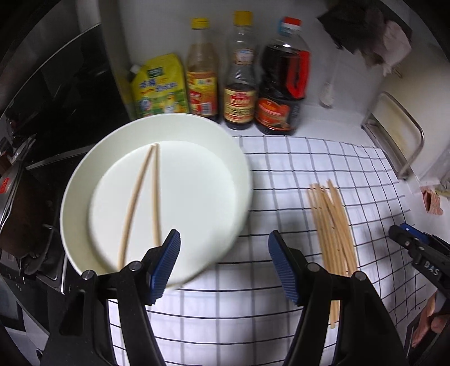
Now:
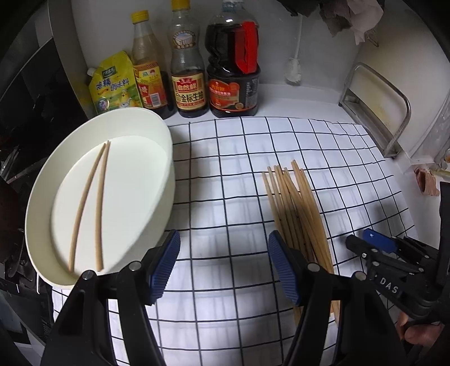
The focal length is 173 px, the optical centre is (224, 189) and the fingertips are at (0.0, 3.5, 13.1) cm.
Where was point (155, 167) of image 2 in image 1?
[211, 175]
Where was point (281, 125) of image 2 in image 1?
[319, 147]
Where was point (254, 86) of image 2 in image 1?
[299, 109]
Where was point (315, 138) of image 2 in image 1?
[345, 160]
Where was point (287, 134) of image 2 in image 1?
[323, 156]
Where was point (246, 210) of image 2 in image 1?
[295, 221]
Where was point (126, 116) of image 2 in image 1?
[183, 121]
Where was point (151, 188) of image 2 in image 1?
[213, 196]
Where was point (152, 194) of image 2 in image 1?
[212, 200]
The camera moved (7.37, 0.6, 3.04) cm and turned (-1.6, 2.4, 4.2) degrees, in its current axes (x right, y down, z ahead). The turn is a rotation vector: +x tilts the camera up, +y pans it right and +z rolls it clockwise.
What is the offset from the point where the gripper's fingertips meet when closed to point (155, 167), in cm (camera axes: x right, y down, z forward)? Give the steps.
Match in image 1: (211, 175)
Lens distortion: too large to triangulate
Estimated depth ≈ 23.8 cm
Right of the camera ≈ -10.2 cm
Down from the camera ≈ -3.2 cm
Offset = (right, down, depth) - fingertips = (-10.2, -3.2, 23.8) - (0.0, 3.5, 13.1) = (-10.2, -6.7, 10.7) cm
Between the fingers? no
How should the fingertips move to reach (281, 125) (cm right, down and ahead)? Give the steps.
Match in image 1: (319, 147)
Lens distortion: too large to triangulate
Estimated depth ≈ 29.1 cm
Right of the camera ≈ 10.6 cm
Down from the camera ≈ -11.6 cm
Offset = (right, down, depth) - fingertips = (10.6, -11.6, 29.1) - (0.0, 3.5, 13.1) = (10.6, -15.1, 16.0) cm
Between the fingers? no
